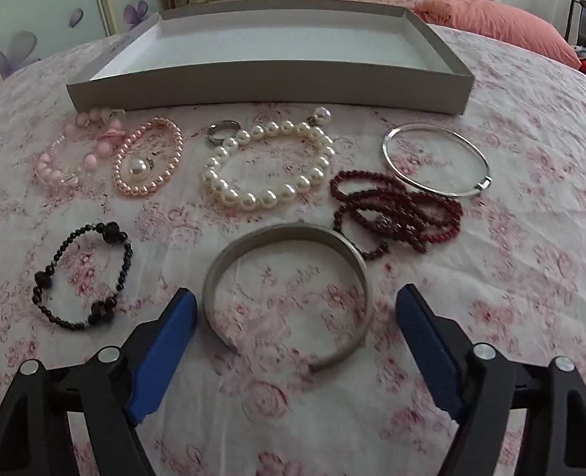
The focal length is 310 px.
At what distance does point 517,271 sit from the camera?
0.125 meters

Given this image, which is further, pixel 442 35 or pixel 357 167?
pixel 442 35

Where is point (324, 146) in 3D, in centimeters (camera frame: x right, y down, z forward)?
(1.8, -5.1, 16.9)

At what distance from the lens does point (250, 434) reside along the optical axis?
94 mm

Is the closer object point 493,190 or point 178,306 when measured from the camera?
point 178,306

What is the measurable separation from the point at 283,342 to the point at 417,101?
180mm

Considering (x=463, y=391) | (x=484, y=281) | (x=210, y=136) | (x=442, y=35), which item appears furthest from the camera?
(x=442, y=35)

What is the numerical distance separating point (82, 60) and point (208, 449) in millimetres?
482

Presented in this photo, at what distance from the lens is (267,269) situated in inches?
5.21

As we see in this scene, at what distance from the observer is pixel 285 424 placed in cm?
9.6

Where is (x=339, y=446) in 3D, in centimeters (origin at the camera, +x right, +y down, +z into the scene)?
(1.6, 7.5, 9.1)

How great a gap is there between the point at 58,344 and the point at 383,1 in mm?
1900

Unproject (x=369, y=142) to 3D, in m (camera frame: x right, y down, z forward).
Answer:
(0.047, -0.058, 0.178)

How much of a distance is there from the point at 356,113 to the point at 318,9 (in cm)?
21.6

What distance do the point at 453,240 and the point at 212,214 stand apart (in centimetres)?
11.9

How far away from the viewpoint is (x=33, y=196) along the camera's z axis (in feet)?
0.530

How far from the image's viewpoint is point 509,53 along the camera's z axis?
0.305m

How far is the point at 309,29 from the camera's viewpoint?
0.958ft

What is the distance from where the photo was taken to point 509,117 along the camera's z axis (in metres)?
0.199

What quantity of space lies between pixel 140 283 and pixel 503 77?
1.233 feet

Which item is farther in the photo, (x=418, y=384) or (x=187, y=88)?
(x=187, y=88)

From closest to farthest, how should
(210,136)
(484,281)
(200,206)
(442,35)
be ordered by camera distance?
1. (484,281)
2. (200,206)
3. (210,136)
4. (442,35)

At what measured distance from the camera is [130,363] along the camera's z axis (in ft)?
0.238
